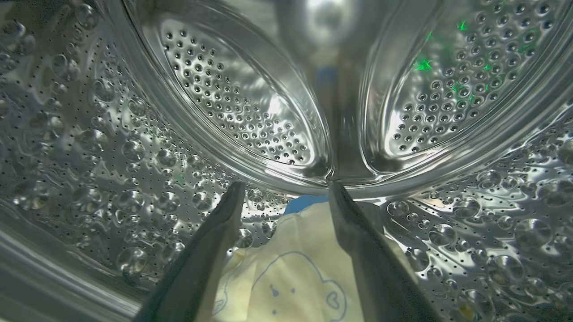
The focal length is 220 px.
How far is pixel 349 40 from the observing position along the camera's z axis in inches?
9.13

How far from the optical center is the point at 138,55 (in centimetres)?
24.6

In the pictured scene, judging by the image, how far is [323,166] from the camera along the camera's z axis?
1.084 ft

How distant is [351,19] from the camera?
0.22 meters

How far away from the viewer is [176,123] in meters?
0.29

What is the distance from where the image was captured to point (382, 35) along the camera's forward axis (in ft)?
0.74

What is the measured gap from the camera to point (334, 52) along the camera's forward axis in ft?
0.79

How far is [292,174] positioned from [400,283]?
0.930ft

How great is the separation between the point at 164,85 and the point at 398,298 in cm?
30.9

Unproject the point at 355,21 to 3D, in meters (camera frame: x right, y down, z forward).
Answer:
(0.069, -0.136, 0.220)

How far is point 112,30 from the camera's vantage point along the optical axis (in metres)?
0.22

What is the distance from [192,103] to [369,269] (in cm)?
28.9

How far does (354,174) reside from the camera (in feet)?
1.05

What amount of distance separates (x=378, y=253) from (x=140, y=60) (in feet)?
0.99

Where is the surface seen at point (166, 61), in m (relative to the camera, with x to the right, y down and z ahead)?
(-0.146, -0.114, 0.261)

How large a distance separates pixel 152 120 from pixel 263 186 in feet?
0.57

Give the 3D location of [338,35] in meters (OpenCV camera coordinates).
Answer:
(0.054, -0.127, 0.230)
